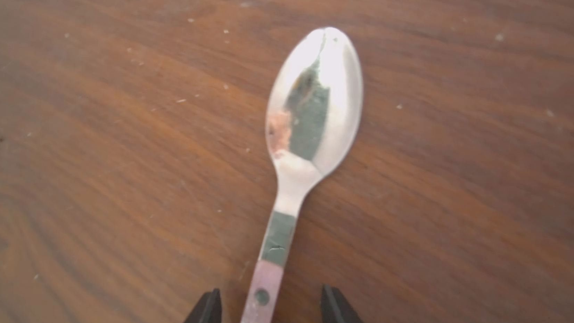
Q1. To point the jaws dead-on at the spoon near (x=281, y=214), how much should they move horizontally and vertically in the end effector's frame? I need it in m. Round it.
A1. Shift 0.01 m right and 0.03 m up.

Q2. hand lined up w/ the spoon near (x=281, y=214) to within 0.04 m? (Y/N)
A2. Y

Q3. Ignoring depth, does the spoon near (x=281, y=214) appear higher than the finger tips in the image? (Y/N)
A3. Y.

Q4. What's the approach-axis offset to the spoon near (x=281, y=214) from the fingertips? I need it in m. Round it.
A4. About 0.02 m, forward only.

